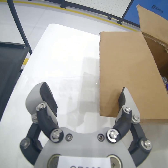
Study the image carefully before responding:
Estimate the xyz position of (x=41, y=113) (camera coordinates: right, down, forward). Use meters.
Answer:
(-0.040, 0.028, 0.070)

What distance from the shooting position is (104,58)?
161 millimetres

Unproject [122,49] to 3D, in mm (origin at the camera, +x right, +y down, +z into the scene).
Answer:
(88, -77, 169)

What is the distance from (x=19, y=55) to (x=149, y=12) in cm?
69.2

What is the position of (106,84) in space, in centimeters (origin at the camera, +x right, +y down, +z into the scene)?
(4.1, 0.2, 13.7)

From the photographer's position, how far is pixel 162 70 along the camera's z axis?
32.2cm

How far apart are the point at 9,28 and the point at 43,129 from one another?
5.194ft

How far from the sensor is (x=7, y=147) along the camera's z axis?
6.14 inches

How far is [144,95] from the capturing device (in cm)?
12.0

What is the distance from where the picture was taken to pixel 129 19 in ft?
5.94

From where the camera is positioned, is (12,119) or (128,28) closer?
(12,119)

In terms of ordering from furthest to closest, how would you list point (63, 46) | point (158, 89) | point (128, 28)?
point (128, 28) > point (63, 46) > point (158, 89)

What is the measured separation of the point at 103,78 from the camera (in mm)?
142

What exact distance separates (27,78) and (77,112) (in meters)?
0.19

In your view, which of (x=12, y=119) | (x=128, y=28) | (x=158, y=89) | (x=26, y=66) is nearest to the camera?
(x=158, y=89)

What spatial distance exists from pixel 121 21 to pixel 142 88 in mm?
2525

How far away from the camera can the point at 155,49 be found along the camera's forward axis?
23.9 centimetres

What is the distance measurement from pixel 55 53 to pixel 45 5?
2016 millimetres

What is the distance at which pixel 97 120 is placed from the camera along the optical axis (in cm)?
23.1

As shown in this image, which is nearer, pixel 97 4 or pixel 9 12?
pixel 9 12

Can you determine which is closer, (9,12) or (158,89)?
(158,89)

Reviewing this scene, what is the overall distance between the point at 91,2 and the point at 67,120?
234.8 centimetres

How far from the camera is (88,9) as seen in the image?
167.4 centimetres
